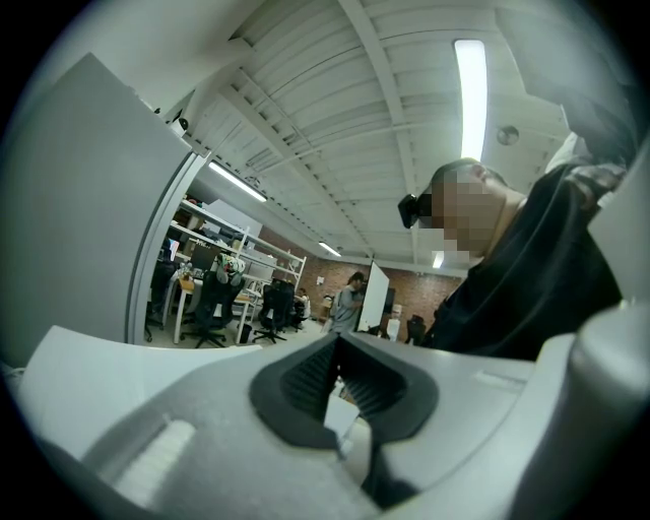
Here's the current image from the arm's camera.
1. I'd like the distance from the camera to point column 398, row 257.
4.46 meters
2. Are the camera and point column 246, row 180 separated by more than 4 meters?
no
3. Looking at this photo, what's the depth of point column 199, row 194?
2.75 meters
4. Which sits in front relative to the camera, point column 416, row 284 or point column 291, row 333?
point column 291, row 333
5. Estimate how far from the lens point column 410, row 326 is.
2.83 meters
6. In the actual world, point column 394, row 141 is how far from point column 416, row 284?
3.97 meters
7. What's the depth to point column 394, row 141?
1.33 meters
